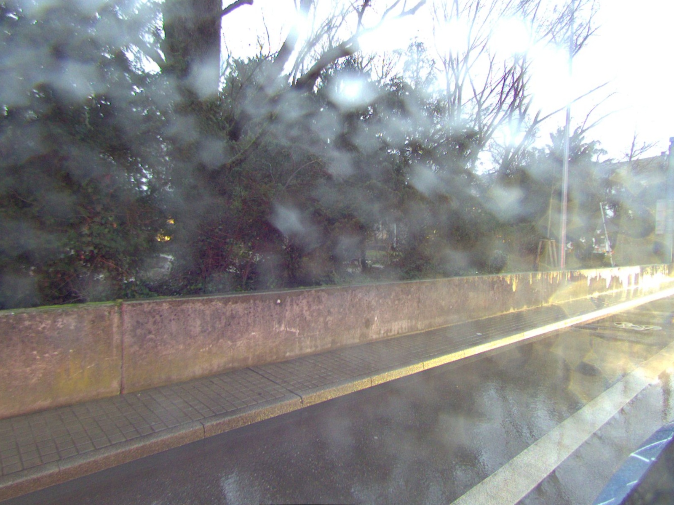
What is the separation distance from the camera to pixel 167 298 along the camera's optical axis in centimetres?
664

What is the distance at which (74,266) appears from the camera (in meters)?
5.41

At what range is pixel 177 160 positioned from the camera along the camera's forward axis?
6.81 meters

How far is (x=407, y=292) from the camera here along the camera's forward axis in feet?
22.0

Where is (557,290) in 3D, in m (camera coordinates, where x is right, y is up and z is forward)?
(5.62, -0.94, 11.12)

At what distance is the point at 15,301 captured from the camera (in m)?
4.55

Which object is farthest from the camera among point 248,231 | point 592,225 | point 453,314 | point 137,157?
point 592,225

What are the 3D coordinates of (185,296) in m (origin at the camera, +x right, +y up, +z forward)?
(-2.27, -0.63, 6.16)

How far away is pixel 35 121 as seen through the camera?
4702 millimetres

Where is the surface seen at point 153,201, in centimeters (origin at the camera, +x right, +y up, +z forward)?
(-280, 75, 619)

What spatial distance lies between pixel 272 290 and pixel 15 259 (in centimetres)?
349

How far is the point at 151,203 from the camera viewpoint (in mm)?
5589

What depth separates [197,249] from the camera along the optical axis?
22.5ft

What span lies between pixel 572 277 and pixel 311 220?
843cm

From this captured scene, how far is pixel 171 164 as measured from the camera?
655 centimetres

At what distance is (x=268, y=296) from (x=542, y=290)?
277 inches

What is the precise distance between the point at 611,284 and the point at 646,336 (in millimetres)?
7705

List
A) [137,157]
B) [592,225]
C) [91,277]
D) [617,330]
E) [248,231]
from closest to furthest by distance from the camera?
[91,277]
[137,157]
[248,231]
[617,330]
[592,225]

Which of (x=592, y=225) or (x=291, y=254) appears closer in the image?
(x=291, y=254)

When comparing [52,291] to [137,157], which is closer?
[52,291]

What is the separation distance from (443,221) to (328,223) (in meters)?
3.88

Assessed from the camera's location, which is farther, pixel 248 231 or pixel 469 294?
pixel 469 294

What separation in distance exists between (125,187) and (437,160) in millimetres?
7095
